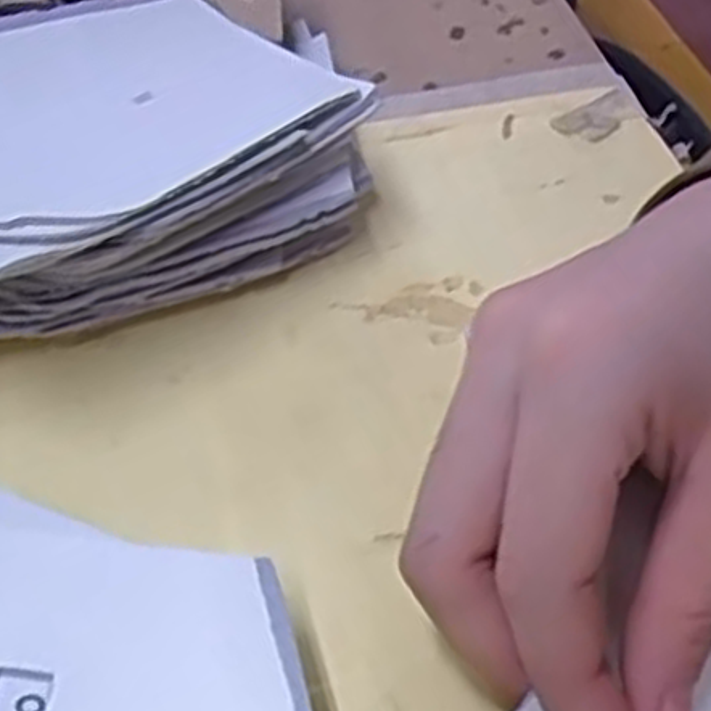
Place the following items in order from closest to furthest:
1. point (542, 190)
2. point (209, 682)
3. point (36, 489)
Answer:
1. point (209, 682)
2. point (36, 489)
3. point (542, 190)

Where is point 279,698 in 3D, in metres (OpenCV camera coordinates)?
(-0.013, 0.062, 0.212)

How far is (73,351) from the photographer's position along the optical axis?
0.30 metres

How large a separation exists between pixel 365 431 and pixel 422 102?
136mm

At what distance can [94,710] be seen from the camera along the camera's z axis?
0.21 metres

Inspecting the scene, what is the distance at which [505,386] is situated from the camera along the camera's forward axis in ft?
0.70

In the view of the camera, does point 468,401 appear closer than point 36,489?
Yes

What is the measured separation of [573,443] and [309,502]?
8.8cm

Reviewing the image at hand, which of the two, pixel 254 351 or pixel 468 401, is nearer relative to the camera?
pixel 468 401

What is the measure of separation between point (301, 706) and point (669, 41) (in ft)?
5.62

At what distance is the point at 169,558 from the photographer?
231mm

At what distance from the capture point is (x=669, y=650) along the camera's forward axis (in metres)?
0.21

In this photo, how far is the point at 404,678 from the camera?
0.783 ft

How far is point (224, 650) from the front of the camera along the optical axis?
219 mm

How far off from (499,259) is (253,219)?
73mm

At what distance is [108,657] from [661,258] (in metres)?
0.13

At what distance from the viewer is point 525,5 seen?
0.41 m

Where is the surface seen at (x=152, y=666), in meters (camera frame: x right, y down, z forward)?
(-0.037, 0.057, 0.217)

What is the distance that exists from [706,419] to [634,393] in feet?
0.07

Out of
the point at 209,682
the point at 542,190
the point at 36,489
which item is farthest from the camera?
the point at 542,190

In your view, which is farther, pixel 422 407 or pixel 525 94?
pixel 525 94

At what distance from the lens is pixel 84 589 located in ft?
0.74

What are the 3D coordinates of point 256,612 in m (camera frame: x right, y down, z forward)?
(-0.019, 0.049, 0.224)
